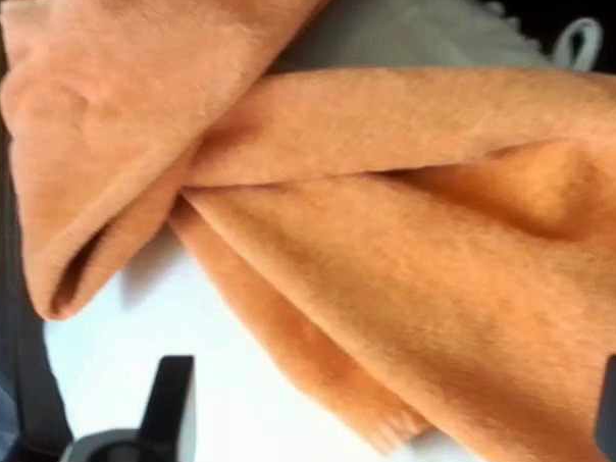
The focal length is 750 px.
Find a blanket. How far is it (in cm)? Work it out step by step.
Pixel: (510, 256)
Edge pixels: (365, 439), (516, 69)
Size in pixels = sqrt((516 - 365)**2 + (439 - 69)**2) = 400 px
Real size ~ 18.7 cm
Distance from the camera = focal length * real size / size in pixels = 750 * 18.7 / 400 = 35.1 cm
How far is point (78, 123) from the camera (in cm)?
43.3
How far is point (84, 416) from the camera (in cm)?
53.3
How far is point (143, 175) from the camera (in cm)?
41.4
